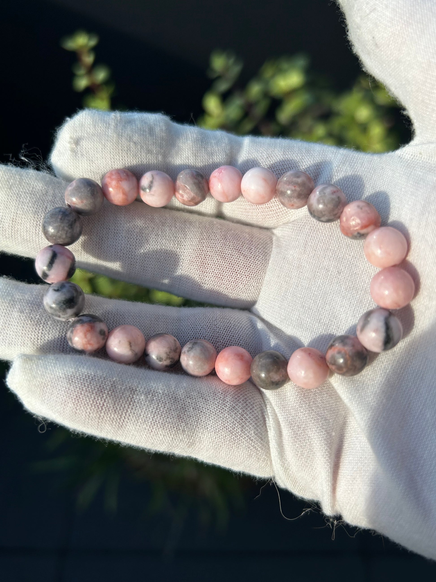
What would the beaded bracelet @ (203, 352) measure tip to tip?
I make the beaded bracelet @ (203, 352) about 0.074 metres.
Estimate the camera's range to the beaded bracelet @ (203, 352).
It's 0.160 metres away.
